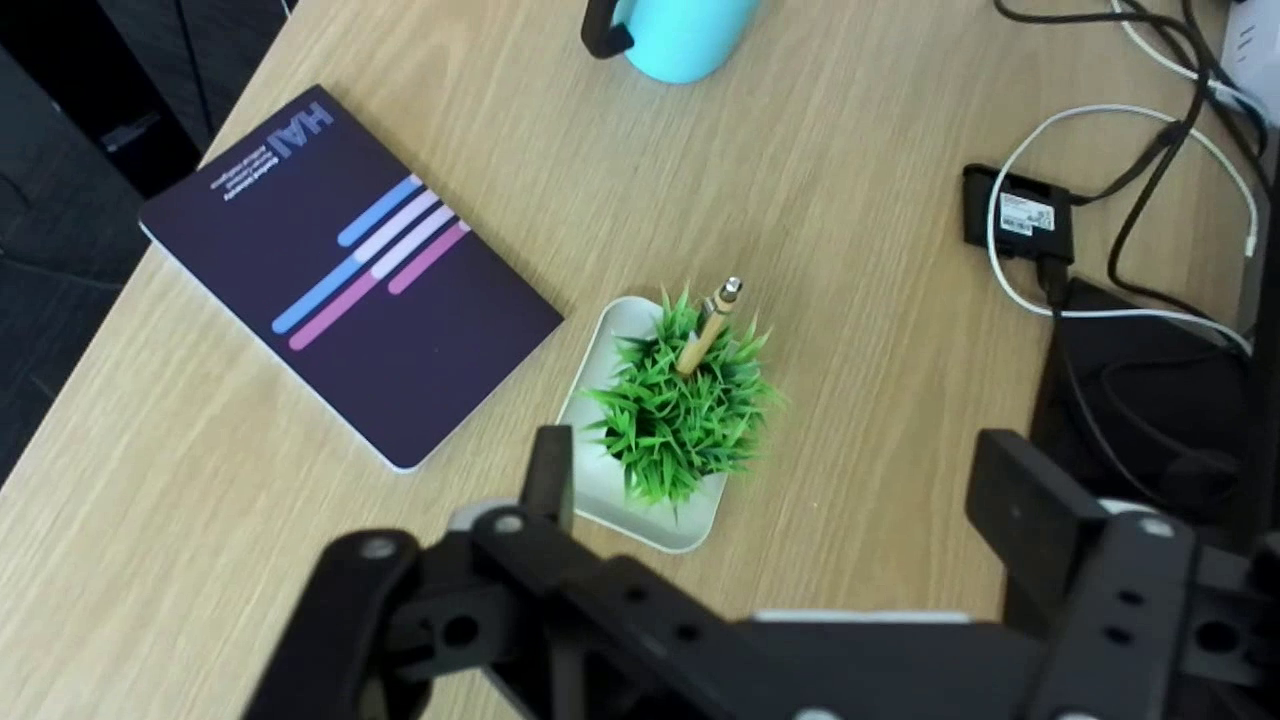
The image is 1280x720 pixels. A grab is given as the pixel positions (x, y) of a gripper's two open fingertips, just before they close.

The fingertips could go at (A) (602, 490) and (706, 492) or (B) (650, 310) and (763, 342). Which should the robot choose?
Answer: B

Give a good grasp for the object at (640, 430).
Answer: [[724, 485], [733, 327]]

